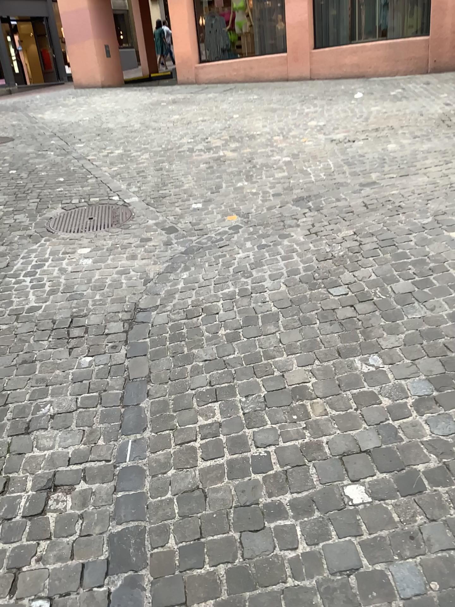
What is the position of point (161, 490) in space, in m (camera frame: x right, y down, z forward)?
(-0.23, 0.69, 1.80)

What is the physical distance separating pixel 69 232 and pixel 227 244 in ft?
4.68

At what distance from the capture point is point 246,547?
61.2 inches

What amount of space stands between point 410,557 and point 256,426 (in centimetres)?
72

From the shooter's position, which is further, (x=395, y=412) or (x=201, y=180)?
(x=201, y=180)

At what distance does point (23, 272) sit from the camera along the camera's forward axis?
11.3 ft

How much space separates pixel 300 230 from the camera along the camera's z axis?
3561mm

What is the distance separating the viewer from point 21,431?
213 centimetres

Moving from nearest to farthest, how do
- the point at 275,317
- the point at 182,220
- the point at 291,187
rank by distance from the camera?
the point at 275,317 < the point at 182,220 < the point at 291,187

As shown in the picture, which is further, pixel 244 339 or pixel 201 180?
pixel 201 180

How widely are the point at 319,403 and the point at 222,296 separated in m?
1.05

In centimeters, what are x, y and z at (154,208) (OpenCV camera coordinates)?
(-63, -77, 439)

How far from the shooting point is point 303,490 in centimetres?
170

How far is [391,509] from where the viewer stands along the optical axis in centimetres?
159

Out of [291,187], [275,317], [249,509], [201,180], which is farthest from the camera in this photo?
[201,180]

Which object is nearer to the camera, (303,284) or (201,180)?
(303,284)

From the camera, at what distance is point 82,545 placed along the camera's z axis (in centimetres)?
165

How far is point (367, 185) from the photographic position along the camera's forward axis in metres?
4.32

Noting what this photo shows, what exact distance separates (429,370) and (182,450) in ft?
3.48

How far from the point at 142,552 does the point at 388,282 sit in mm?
1815

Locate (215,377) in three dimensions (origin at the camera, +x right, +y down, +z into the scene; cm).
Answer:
(-5, 37, 231)

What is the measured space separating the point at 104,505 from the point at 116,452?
24 cm

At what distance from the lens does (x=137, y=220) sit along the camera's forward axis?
4203 mm
